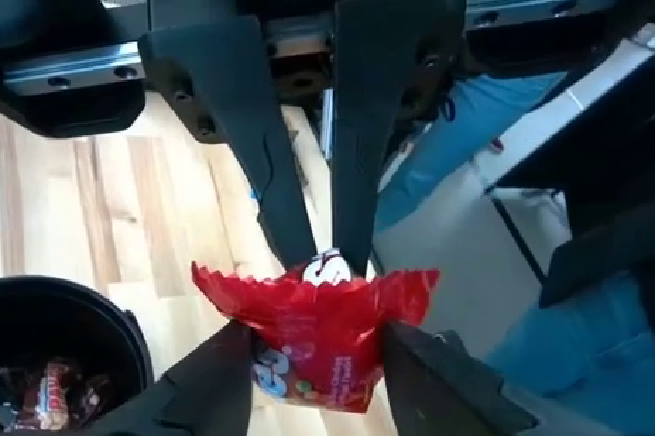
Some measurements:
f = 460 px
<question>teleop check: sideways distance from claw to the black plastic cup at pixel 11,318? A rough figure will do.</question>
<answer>left: 8 in</answer>
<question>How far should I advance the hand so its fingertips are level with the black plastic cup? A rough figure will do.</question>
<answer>about 7 in</answer>
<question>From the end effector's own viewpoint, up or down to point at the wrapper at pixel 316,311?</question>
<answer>up</answer>
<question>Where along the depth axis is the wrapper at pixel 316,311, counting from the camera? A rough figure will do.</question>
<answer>about 4 in</answer>
